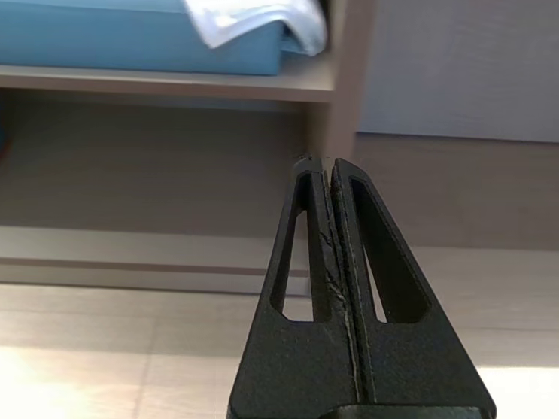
1. If I'm looking through this camera, how far away is point 74,297?
about 87.1 cm
2. Range to point 433,5?
about 103.9 cm
3. dist point 46,220 to point 192,180?
about 27.8 cm
4. Which is the more faraway one, point 46,220 or point 529,8?
point 529,8
5. Measure point 529,8 to point 433,5, straight line.
about 21.2 cm
6. Does point 550,47 fall at a range of less than 200 cm from the camera? Reply YES or NO.
YES
7. Please report the distance between the lens and point 257,177.
about 100.6 cm
